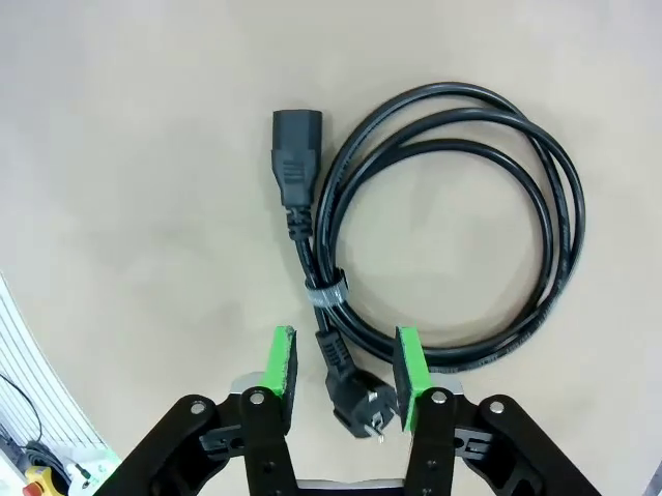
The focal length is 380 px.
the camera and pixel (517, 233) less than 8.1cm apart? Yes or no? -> no
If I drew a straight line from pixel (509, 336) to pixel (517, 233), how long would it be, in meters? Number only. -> 0.061
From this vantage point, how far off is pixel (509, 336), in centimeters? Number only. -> 19.9
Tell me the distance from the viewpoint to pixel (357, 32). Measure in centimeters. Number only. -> 15.7
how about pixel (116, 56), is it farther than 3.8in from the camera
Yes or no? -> yes
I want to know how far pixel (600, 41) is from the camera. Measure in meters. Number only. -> 0.146
